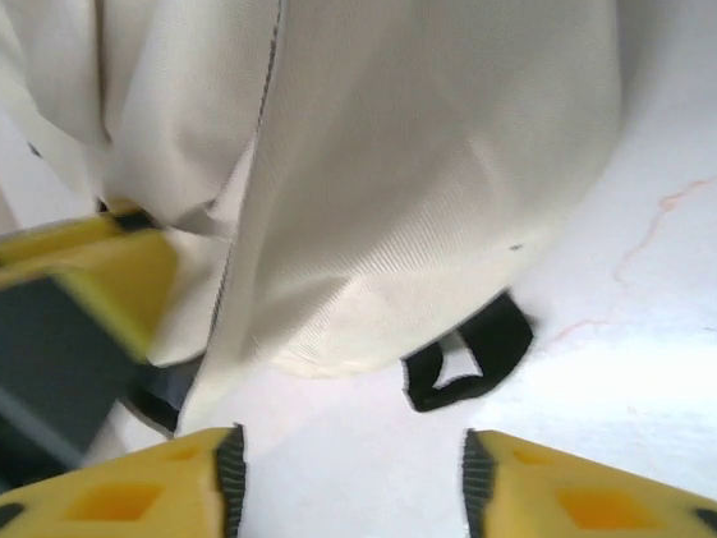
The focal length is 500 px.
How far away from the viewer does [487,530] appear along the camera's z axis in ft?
0.272

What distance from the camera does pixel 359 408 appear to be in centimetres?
28.5

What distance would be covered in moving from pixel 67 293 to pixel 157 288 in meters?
0.027

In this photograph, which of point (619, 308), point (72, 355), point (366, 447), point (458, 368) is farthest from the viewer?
point (366, 447)

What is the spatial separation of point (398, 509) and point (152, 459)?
0.254 metres

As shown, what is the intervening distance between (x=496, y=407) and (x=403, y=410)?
5.7 centimetres

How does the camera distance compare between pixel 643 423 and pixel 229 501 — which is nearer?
pixel 229 501

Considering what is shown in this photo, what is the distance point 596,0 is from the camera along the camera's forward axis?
0.131 meters

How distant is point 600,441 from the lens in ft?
0.631

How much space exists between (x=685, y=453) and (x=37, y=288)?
0.209 metres

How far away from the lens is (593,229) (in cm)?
16.6

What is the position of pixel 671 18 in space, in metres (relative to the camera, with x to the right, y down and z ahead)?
(0.083, -0.067, 0.134)

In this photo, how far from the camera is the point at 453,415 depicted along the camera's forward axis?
0.239 m

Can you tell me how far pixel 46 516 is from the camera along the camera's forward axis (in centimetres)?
6.0

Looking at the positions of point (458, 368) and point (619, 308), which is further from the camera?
point (458, 368)

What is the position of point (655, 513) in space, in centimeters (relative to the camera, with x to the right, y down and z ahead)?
(3.8, 3.1, 6.4)

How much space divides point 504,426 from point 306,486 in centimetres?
19.6

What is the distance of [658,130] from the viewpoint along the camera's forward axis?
14.5 cm

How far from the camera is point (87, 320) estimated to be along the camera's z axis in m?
0.133

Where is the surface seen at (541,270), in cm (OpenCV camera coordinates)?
(6.7, 0.1, 18.4)

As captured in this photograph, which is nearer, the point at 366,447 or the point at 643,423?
the point at 643,423

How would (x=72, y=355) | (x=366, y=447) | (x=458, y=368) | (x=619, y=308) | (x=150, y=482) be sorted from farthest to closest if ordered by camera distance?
1. (x=366, y=447)
2. (x=458, y=368)
3. (x=619, y=308)
4. (x=72, y=355)
5. (x=150, y=482)

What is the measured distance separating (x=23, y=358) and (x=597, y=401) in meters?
0.187
